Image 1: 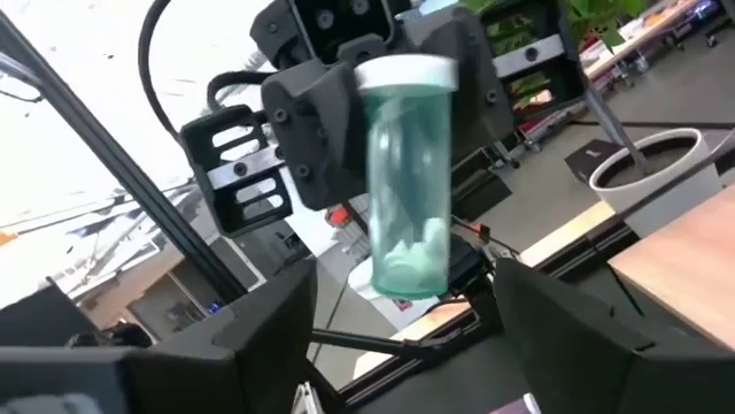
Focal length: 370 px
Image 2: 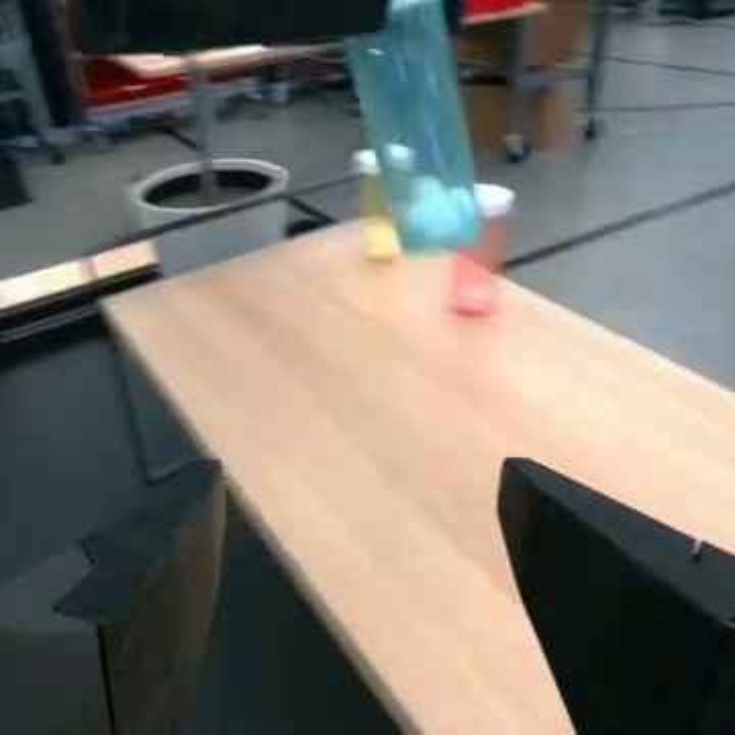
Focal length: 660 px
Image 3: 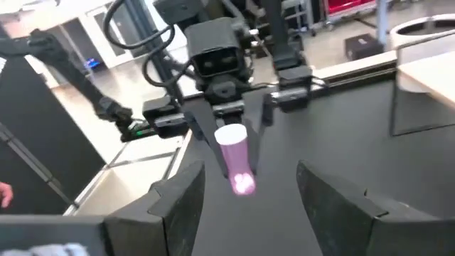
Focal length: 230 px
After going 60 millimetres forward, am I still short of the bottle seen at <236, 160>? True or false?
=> True.
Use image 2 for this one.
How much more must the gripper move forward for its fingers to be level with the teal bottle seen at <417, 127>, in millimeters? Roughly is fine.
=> 69 millimetres.
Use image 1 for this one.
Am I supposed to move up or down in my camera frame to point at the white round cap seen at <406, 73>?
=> Up.
